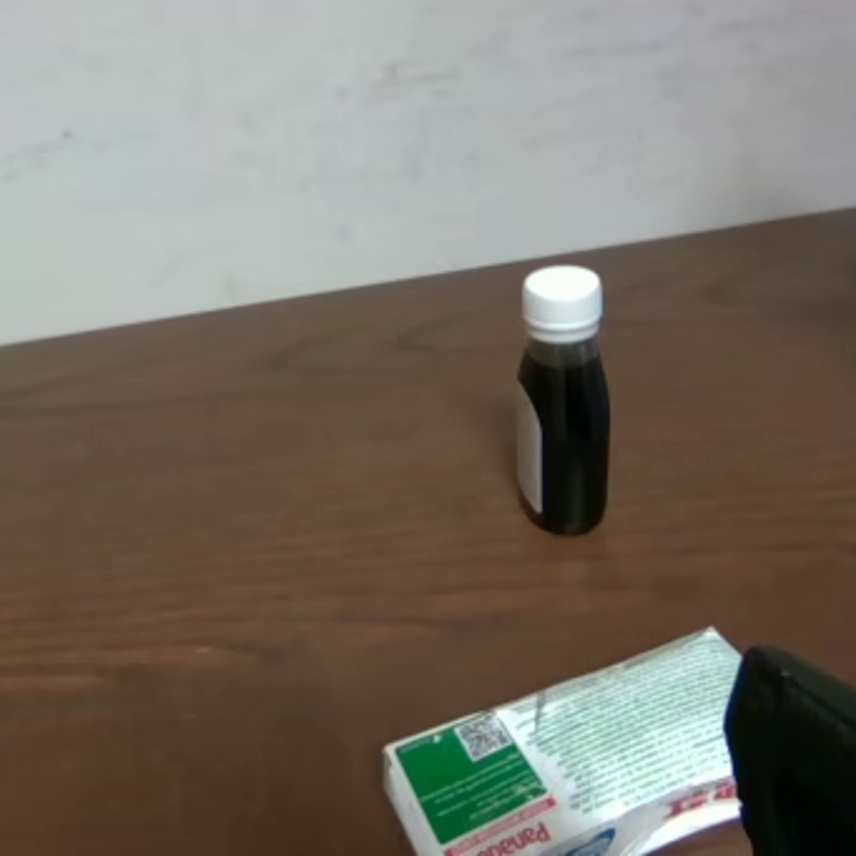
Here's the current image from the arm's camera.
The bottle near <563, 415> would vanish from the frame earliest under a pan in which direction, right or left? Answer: left
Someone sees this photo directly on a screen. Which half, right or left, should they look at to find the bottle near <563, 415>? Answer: right
